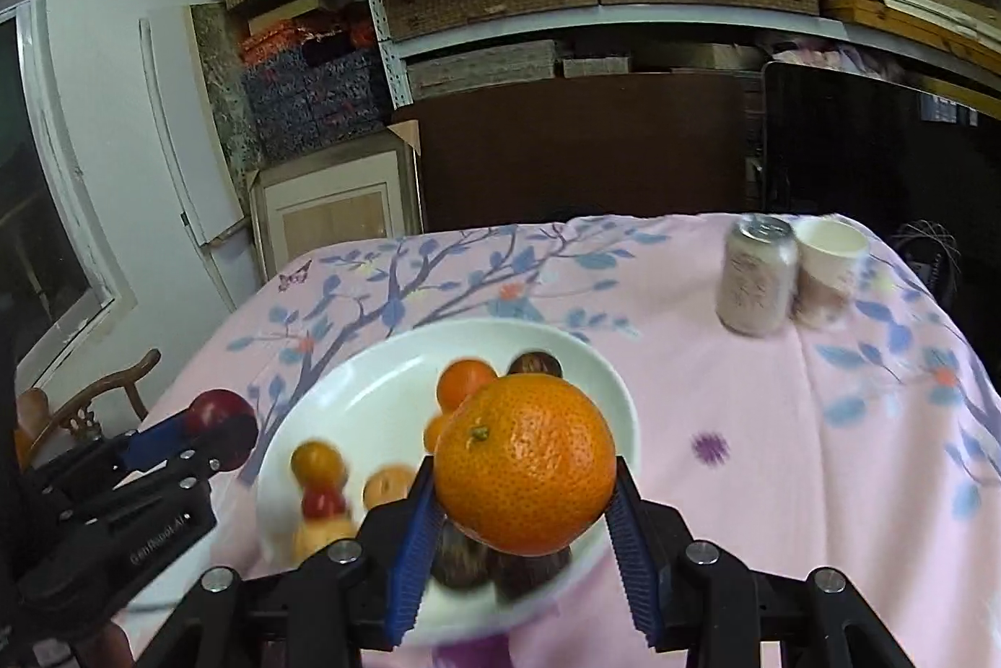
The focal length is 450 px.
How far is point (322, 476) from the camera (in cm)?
26.4
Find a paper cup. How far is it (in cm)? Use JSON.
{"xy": [833, 248], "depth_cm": 28.9}
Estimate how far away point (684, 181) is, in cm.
96.6
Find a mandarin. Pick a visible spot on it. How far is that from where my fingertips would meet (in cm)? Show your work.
Where the fingertips would meet: pixel (529, 479), depth ≈ 12.9 cm
Mandarin: pixel (524, 461), depth ≈ 10.0 cm
Ahead = object depth - fingertip depth = 10.0 - 12.9 = -2.9 cm
Right of the fingertips ≈ -0.1 cm
Down from the fingertips ≈ -1.3 cm
Total distance = sqrt(ahead^2 + right^2 + down^2) = sqrt((-2.9)^2 + (-0.1)^2 + (-1.3)^2) = 3.2 cm
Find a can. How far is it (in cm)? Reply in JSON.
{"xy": [761, 258], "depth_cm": 30.0}
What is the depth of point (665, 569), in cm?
7.3
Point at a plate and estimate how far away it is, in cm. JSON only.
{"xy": [376, 402], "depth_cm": 34.1}
